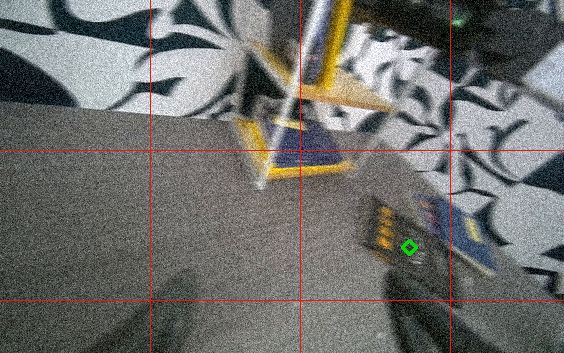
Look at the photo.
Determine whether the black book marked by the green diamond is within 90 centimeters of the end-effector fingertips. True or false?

True.

